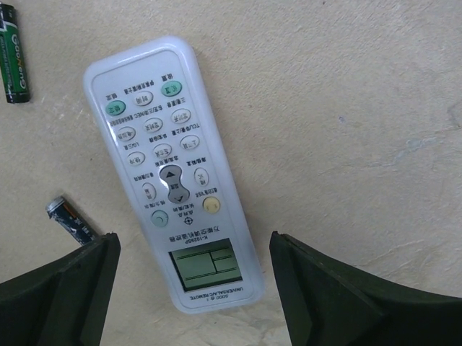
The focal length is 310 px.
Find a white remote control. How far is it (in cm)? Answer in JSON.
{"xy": [172, 173], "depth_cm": 13.6}
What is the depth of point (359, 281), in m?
0.080
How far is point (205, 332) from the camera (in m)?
0.195
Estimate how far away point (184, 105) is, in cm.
12.8
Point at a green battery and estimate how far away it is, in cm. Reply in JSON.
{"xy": [8, 52], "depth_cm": 14.1}
